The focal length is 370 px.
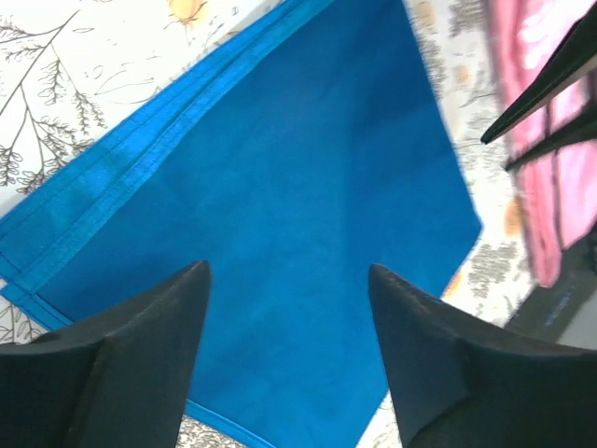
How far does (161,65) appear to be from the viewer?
0.165m

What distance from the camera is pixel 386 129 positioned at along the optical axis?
0.242m

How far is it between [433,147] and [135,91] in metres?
0.208

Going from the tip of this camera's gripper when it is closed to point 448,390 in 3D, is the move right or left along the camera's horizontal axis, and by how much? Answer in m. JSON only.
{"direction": "right", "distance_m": 0.033}

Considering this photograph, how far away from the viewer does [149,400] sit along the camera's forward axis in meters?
0.087

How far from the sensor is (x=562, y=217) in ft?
1.327

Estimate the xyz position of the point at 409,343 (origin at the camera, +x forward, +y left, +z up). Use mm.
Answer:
(96, -31, -30)

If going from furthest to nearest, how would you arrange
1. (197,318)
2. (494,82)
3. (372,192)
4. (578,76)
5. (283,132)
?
(494,82) → (372,192) → (283,132) → (578,76) → (197,318)

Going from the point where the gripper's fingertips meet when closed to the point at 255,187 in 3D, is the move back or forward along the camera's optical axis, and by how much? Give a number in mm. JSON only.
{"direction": "forward", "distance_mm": 49}

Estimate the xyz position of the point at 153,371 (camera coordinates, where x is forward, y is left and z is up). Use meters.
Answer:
(0.089, 0.034, -0.036)

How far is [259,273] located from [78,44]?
0.137 meters

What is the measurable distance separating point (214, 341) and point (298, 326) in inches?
2.18

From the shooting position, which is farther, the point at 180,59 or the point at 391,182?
the point at 391,182

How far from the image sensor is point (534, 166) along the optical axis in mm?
339

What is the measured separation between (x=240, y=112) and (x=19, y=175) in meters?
0.100

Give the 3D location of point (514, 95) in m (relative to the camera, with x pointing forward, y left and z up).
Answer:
(0.307, -0.189, 0.112)

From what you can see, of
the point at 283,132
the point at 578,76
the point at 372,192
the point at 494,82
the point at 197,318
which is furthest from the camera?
the point at 494,82

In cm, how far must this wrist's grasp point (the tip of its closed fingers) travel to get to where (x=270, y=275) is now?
6.6

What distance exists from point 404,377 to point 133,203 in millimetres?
134

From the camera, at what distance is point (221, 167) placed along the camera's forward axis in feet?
0.611

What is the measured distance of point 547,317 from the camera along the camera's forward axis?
44.9 cm

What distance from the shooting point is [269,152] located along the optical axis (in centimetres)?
19.9

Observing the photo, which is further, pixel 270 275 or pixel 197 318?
pixel 270 275

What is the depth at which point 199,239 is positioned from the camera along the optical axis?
187 millimetres

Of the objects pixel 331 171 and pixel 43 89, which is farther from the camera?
pixel 331 171

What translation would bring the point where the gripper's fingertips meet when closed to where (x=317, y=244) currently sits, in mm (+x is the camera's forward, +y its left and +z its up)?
(78, -18, 8)

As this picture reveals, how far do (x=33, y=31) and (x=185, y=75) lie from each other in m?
0.059
